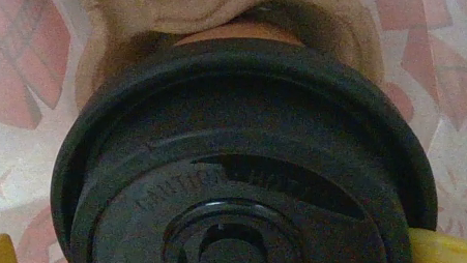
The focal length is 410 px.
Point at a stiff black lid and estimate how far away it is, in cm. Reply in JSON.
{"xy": [242, 184], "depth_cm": 7.0}
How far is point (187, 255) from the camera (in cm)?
7.6
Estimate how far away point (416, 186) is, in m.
0.085
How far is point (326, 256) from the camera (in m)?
0.076
